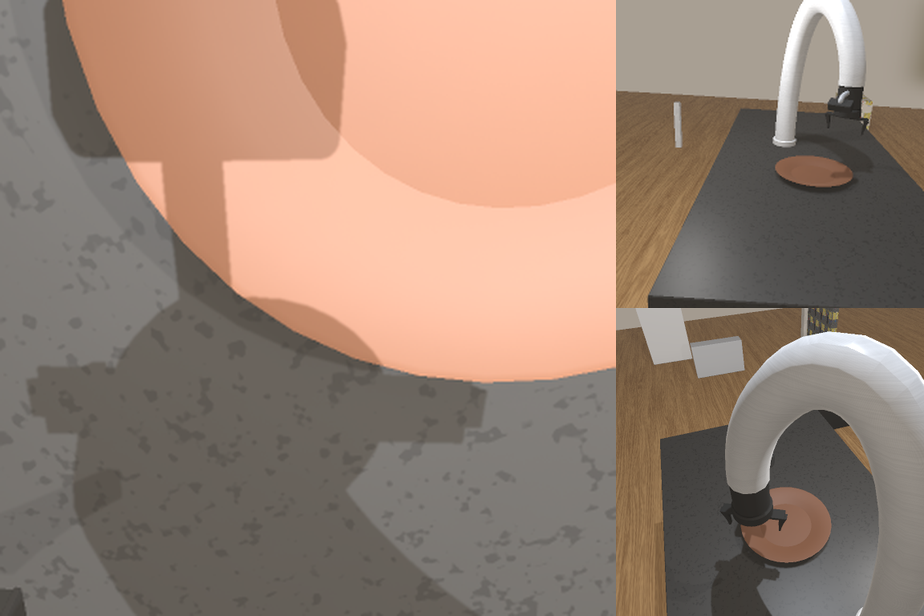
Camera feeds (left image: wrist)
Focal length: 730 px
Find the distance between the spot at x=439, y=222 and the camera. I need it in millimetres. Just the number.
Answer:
216
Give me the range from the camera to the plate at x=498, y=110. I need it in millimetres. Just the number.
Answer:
205
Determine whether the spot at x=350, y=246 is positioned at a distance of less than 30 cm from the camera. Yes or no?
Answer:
yes
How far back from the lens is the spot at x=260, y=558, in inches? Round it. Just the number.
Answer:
11
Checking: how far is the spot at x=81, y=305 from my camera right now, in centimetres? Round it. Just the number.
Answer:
23
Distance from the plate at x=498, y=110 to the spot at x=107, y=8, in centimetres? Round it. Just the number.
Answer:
11
